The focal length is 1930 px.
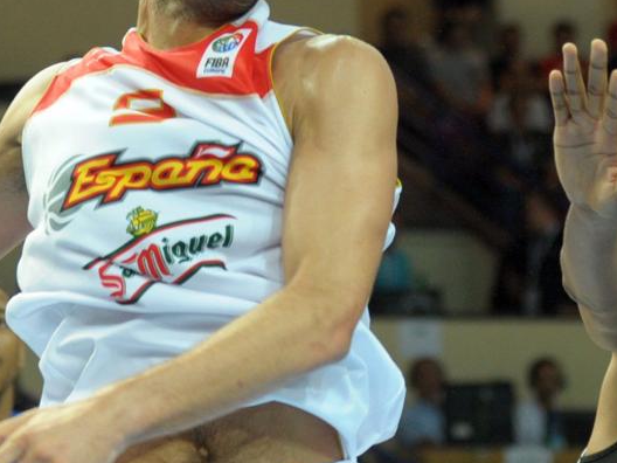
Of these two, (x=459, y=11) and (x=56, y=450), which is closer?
(x=56, y=450)

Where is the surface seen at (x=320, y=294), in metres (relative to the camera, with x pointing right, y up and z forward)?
(0.02, -0.09, 2.92)

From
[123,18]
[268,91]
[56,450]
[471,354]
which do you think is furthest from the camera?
[123,18]

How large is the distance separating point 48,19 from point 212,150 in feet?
36.0

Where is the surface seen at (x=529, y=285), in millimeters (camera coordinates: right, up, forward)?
(1463, -359, 12800)

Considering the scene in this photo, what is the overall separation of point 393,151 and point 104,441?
29.1 inches

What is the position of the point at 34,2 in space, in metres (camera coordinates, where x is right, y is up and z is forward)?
(-1.98, 1.65, 13.85)

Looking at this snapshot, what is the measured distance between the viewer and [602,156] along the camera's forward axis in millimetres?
3822

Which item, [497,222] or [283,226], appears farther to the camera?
[497,222]

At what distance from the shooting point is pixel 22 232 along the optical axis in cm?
368

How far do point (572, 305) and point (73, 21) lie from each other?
13.6 ft

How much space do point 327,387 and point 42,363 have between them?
49cm

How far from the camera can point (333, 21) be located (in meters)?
14.4

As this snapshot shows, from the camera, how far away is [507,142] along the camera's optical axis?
14.0 metres

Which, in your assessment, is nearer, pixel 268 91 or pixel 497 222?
pixel 268 91

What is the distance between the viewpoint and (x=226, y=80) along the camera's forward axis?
3.21 metres

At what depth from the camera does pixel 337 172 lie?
3.06 m

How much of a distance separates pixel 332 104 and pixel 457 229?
35.2 ft

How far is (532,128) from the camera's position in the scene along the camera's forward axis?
14122mm

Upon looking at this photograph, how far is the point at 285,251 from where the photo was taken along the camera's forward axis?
305 cm

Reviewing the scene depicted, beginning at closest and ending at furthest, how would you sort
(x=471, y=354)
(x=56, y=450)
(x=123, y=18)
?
(x=56, y=450)
(x=471, y=354)
(x=123, y=18)

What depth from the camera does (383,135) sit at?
312 cm

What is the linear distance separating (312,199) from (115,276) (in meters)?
0.34
